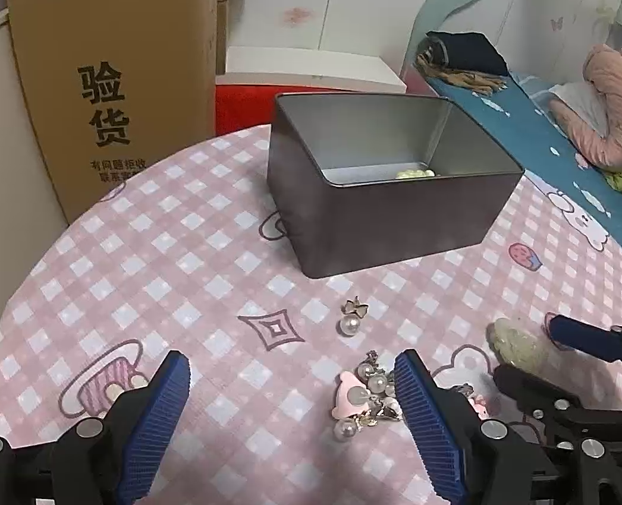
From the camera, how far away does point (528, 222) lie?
0.937 ft

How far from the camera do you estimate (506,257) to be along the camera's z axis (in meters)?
0.252

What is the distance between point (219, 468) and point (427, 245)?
0.577 feet

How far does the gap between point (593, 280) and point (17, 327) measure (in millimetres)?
429

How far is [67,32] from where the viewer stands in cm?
53.8

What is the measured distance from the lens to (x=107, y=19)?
54.5 cm

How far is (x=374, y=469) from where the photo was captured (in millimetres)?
147

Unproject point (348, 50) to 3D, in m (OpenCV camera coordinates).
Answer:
(0.167, -0.856, 1.391)

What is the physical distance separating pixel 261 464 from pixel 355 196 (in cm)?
12.9

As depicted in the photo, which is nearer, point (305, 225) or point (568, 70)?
point (305, 225)

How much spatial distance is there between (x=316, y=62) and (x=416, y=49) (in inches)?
18.31

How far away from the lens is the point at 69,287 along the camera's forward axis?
18.1 centimetres

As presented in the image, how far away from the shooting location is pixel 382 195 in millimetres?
175

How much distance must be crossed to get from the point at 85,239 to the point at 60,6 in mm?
669

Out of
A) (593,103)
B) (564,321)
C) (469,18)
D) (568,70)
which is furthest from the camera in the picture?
(568,70)

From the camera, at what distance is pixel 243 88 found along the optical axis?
110.7 cm

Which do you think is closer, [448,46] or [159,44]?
[159,44]

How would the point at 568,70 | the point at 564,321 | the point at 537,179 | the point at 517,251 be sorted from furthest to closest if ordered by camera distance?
1. the point at 568,70
2. the point at 537,179
3. the point at 517,251
4. the point at 564,321

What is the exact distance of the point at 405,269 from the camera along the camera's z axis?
0.228m

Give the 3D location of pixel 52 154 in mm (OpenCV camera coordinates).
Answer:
(-672, -262, 764)

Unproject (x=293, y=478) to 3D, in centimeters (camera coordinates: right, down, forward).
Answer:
(-0.7, 9.9, 14.0)

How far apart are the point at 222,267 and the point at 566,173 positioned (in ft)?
4.049

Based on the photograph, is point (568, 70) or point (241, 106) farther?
point (568, 70)
